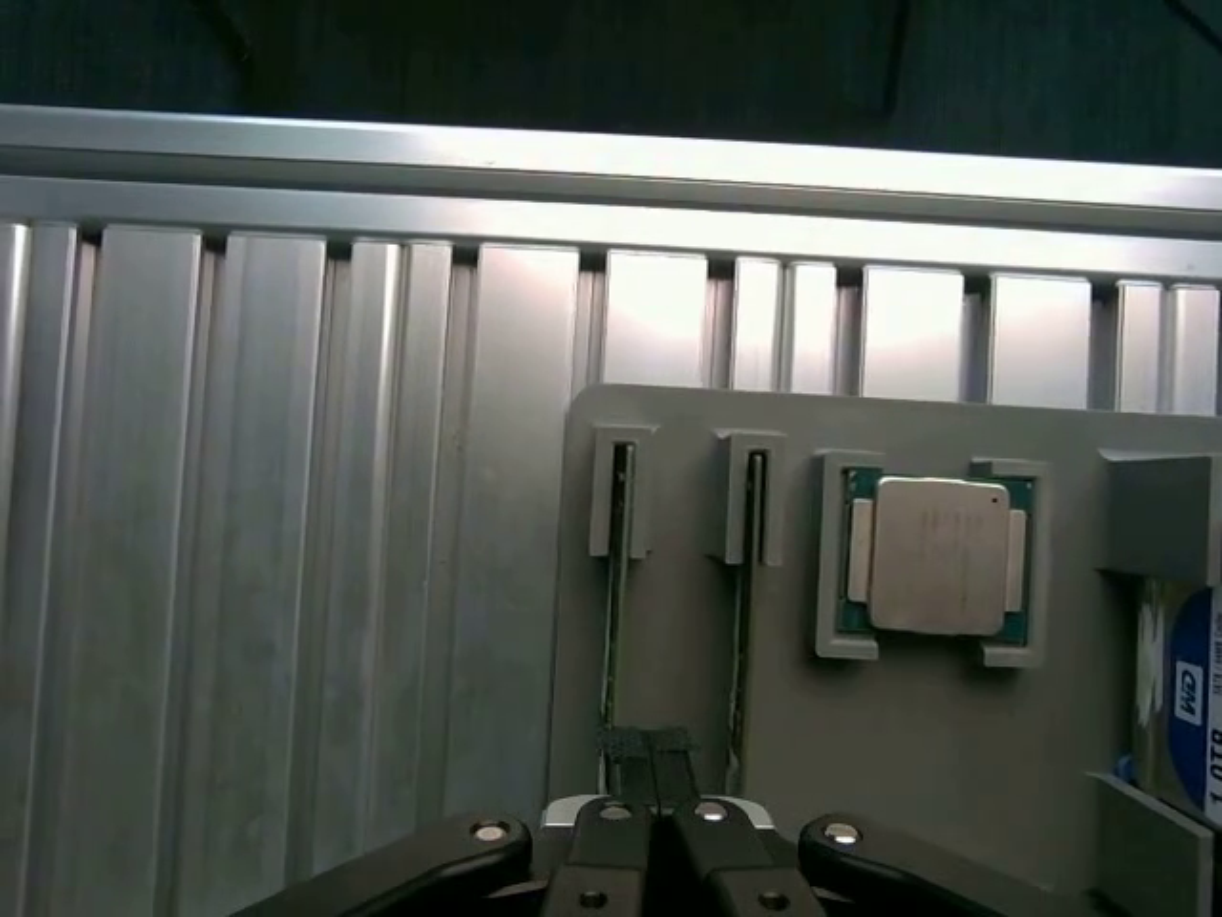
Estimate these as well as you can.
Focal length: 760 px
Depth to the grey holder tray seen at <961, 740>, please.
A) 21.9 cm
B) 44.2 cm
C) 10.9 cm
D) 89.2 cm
A)
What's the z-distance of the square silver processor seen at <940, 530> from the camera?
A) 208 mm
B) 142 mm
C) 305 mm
A)
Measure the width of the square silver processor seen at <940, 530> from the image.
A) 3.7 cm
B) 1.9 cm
A)
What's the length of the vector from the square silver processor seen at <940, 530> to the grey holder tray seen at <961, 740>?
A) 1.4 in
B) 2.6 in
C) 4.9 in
B)
